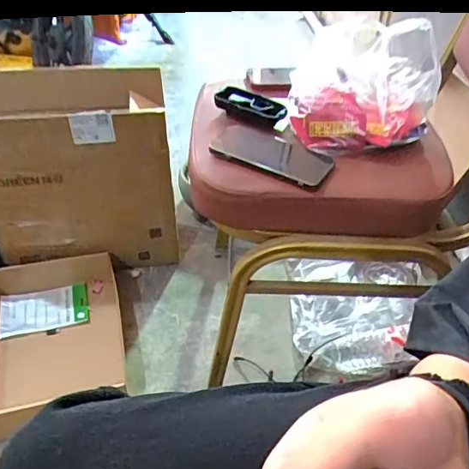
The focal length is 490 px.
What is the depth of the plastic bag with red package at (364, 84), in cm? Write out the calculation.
Endpoints: (290, 81), (441, 81)
True span ≈ 21.7 cm
Span in the image = 441 − 290 = 151 px
Depth = focal length × true span ÷ span in the image = 490 × 21.7 ÷ 151 = 70.4 cm
